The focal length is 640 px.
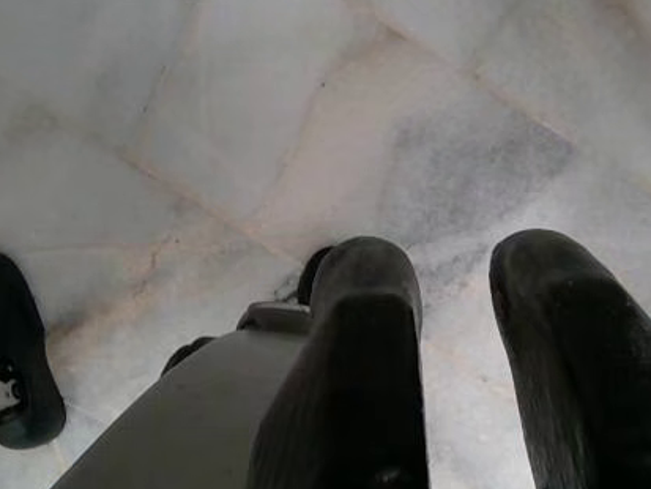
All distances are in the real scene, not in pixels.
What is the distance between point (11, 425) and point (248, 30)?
43.9 centimetres

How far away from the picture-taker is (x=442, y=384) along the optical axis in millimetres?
638

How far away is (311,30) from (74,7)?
0.231 metres

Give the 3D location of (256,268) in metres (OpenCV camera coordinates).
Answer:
(-0.068, 0.024, 0.639)

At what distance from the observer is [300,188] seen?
0.632m

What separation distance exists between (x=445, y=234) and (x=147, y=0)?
37.1cm

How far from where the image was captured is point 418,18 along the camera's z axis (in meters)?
0.616

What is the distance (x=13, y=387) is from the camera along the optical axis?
0.618 metres

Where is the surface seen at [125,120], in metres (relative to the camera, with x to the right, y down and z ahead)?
(-0.195, -0.122, 0.638)

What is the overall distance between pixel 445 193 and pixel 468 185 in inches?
0.98

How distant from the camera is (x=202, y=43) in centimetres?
62.9

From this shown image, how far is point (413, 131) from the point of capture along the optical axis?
623mm

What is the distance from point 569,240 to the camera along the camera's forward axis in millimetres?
92

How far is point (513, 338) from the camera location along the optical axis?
85 mm

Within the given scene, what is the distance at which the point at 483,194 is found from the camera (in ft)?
2.048

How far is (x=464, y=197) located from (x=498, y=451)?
262 millimetres

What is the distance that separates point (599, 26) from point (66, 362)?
0.629 m

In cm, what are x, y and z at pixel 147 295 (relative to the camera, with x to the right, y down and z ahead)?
(-17.5, 5.1, 64.6)
